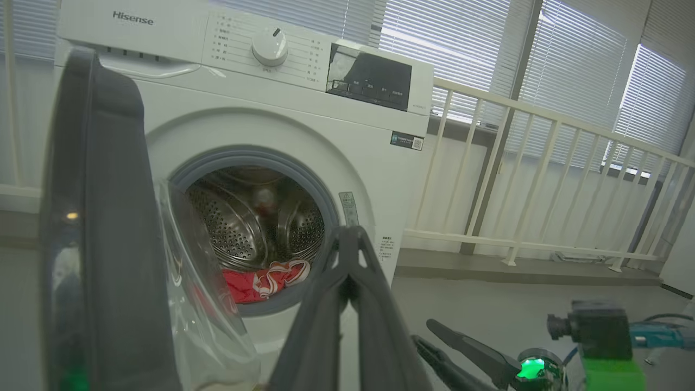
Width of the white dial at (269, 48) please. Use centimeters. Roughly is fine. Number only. 6
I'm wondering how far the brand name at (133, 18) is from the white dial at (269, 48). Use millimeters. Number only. 193
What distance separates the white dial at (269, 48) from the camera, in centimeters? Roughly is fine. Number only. 40
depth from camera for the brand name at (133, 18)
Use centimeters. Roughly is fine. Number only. 35
